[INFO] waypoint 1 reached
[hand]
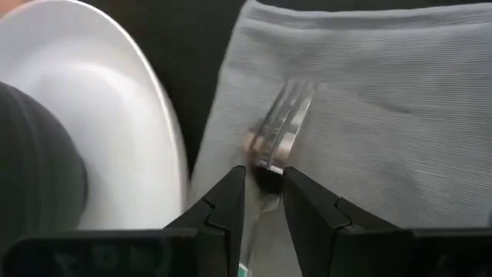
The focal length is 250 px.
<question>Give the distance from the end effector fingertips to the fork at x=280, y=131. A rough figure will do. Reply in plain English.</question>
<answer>Roughly 2 cm.</answer>
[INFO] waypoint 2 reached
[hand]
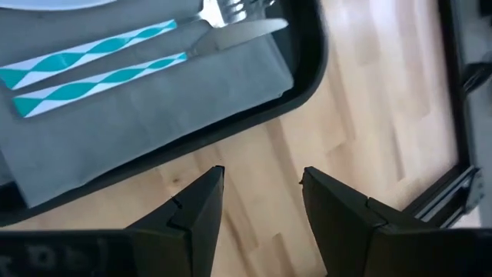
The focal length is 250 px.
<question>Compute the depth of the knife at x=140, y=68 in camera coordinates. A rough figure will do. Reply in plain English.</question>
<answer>Roughly 19 cm.</answer>
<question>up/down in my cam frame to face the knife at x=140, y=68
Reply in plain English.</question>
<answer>Should be up.</answer>
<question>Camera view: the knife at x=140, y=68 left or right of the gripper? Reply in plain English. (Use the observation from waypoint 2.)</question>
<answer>Left!</answer>
